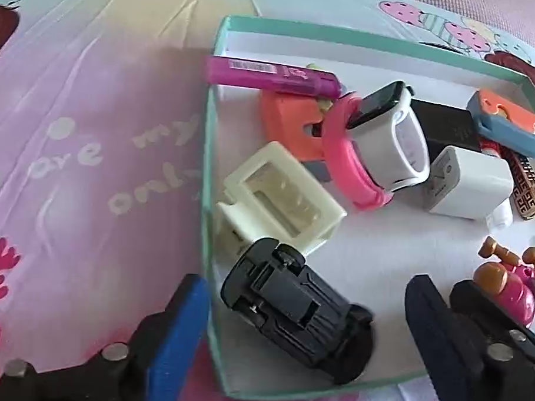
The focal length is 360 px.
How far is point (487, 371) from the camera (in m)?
0.070
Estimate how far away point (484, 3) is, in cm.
48.7
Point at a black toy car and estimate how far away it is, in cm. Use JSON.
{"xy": [296, 315], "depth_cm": 13.4}
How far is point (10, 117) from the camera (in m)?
0.177
